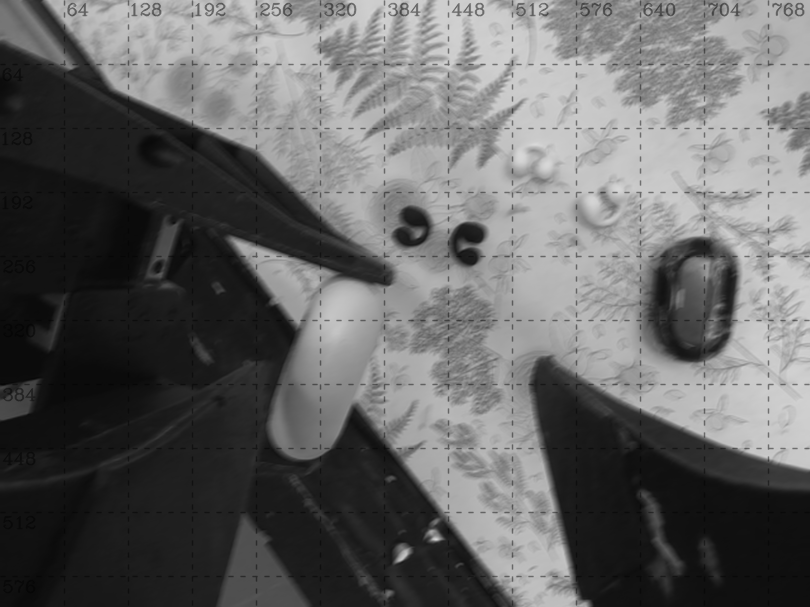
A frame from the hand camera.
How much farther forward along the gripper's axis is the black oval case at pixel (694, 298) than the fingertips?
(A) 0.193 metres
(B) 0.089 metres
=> (B)
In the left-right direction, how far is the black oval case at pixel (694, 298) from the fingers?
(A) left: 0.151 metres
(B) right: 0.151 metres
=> (B)
